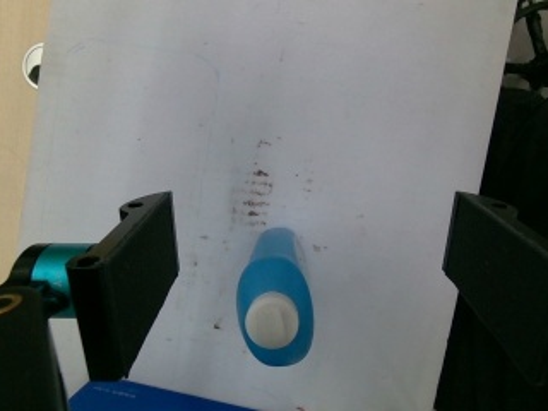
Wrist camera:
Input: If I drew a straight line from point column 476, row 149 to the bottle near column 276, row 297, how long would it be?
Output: approx 0.301 m
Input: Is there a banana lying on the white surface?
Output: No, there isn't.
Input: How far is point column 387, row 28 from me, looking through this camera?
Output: Looks like 0.400 m.
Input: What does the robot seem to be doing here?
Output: It seems to be getting ready to pick up the blue bottle with the white cap.
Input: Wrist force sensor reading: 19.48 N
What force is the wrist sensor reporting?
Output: The wrist sensor is reporting 19.48 N.
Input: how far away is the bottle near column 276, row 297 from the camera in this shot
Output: Looks like 0.230 m.
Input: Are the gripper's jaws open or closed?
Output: They are open.
